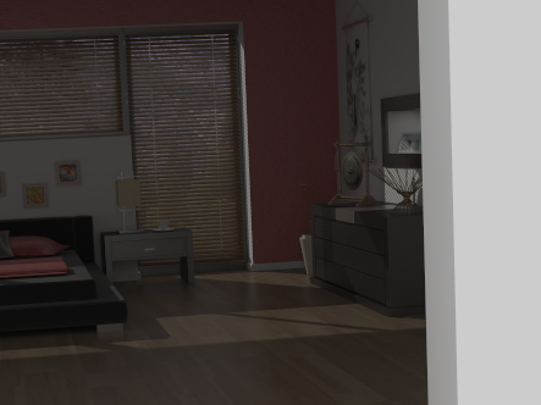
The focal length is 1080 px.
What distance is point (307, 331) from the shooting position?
6.26m

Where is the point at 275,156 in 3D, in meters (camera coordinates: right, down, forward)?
(0.04, -0.39, 9.26)

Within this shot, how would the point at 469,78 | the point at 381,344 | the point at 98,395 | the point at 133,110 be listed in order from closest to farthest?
1. the point at 469,78
2. the point at 98,395
3. the point at 381,344
4. the point at 133,110

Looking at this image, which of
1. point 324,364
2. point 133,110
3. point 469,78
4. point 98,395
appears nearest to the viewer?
point 469,78

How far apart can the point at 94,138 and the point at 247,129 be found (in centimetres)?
130

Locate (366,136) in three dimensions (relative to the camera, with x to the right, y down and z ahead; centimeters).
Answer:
(75, -52, 864)

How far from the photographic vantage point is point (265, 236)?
9.27m

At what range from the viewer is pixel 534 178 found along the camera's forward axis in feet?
9.28

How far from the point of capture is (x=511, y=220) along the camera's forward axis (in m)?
2.82

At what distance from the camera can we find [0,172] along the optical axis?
8.61 meters

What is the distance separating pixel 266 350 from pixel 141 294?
252 centimetres

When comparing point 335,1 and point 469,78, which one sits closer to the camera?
point 469,78

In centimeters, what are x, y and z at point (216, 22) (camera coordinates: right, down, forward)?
(-45, -150, 910)

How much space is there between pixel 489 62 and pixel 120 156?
631 centimetres

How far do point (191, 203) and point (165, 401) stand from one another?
15.5ft

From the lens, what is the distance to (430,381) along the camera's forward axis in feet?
9.79

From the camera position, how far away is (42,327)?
6344mm

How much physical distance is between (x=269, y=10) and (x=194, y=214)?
1821mm

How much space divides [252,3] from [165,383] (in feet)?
16.0

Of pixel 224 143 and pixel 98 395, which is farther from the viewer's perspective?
pixel 224 143

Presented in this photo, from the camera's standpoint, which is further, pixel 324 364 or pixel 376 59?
pixel 376 59

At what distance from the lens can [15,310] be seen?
6301 millimetres

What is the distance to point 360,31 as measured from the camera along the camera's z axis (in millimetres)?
8659
